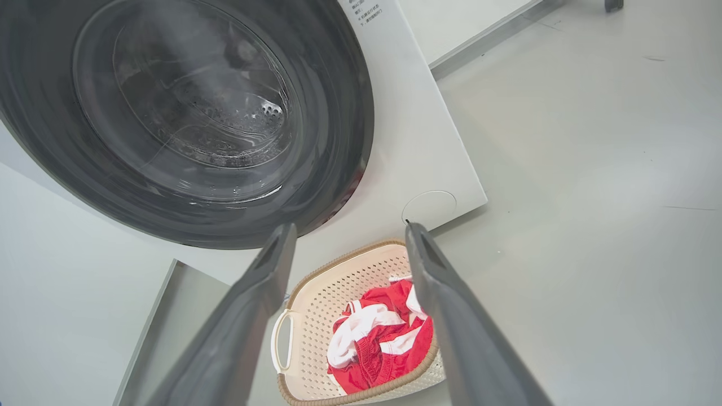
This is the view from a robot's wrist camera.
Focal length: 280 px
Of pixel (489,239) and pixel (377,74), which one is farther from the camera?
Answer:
pixel (489,239)
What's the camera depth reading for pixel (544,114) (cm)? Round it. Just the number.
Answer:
65
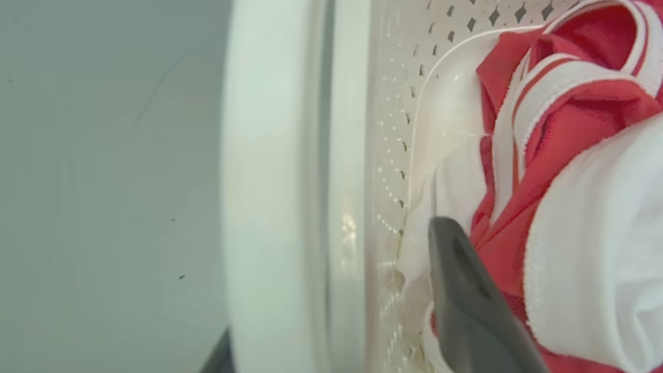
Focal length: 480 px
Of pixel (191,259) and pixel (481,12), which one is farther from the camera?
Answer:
pixel (191,259)
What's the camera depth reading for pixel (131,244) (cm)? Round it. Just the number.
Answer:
24
